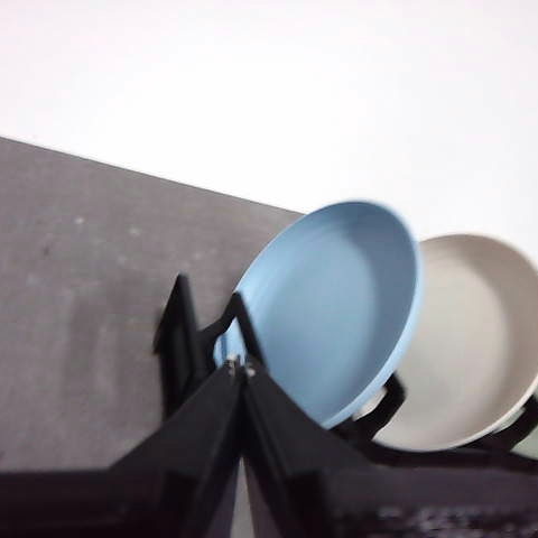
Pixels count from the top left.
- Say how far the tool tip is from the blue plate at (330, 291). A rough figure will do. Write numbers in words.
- Thirty centimetres.
